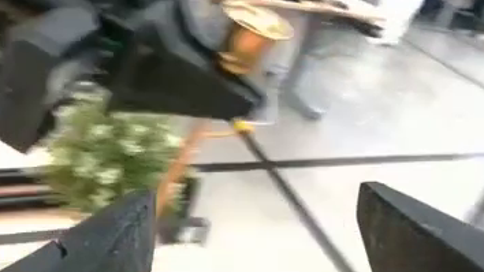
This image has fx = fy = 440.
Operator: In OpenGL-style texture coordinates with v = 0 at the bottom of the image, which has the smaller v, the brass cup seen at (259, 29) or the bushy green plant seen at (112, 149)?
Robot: the bushy green plant
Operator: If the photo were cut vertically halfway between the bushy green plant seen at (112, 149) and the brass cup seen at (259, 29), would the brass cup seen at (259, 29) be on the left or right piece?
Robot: right
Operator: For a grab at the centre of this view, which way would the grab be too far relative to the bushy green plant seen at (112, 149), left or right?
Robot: right
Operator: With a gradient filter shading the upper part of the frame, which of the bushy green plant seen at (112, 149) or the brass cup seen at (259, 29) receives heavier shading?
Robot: the brass cup
